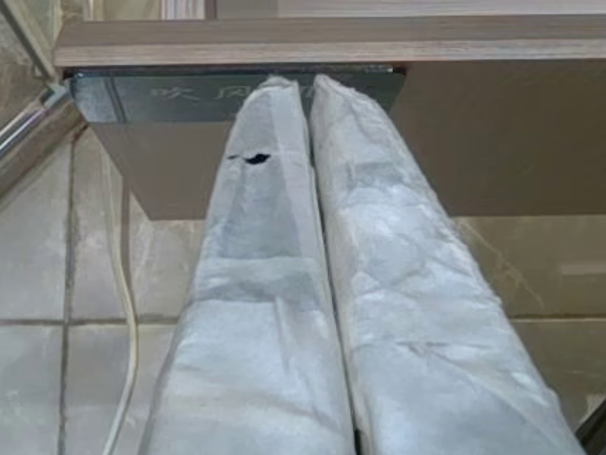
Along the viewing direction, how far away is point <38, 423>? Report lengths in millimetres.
641 mm
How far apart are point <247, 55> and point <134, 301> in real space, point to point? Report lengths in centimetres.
44.6 cm
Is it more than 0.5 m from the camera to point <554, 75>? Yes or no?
No
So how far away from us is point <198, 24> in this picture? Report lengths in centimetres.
25.5 cm
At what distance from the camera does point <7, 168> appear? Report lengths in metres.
0.652 m
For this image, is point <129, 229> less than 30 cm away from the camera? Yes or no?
No
